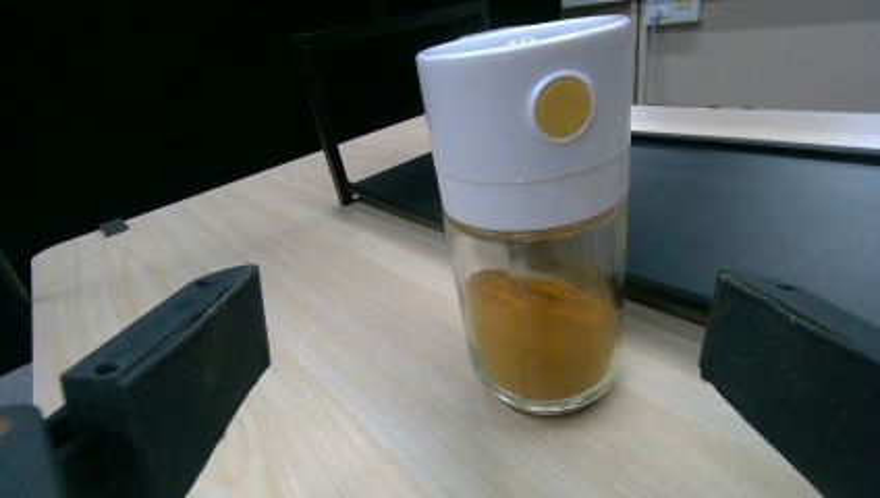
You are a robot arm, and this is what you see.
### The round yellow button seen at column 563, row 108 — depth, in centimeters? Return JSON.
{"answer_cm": 11.0}

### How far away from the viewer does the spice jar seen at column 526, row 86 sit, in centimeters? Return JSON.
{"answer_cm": 10.7}

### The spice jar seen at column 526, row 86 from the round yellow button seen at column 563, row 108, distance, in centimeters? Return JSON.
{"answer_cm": 1.1}

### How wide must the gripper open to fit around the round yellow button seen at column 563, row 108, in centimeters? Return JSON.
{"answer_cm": 1.4}

